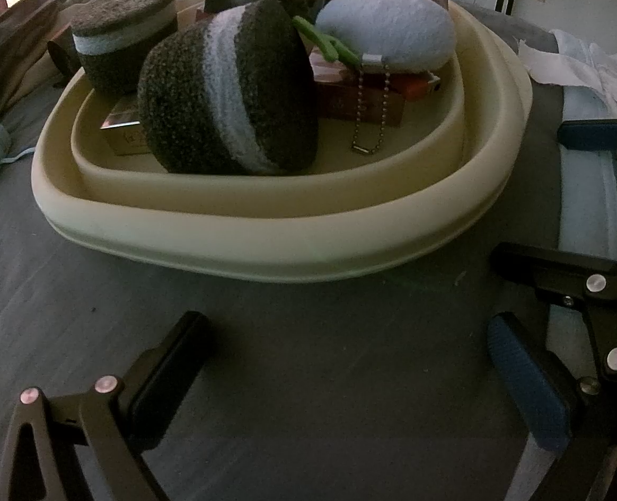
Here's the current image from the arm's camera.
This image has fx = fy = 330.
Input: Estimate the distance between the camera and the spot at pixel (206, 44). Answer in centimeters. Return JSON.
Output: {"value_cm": 9.0}
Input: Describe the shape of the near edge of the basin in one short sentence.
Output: The near edge is a smooth, gently curved arc with rounded corners.
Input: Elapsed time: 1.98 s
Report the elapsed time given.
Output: 1.98 s
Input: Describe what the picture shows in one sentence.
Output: A cream basin holding dark speckled objects with pale stripes, a white fuzzy item and a ball chain sits on a grey fabric surface, with black gripper fingers in the foreground.
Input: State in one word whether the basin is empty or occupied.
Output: Occupied
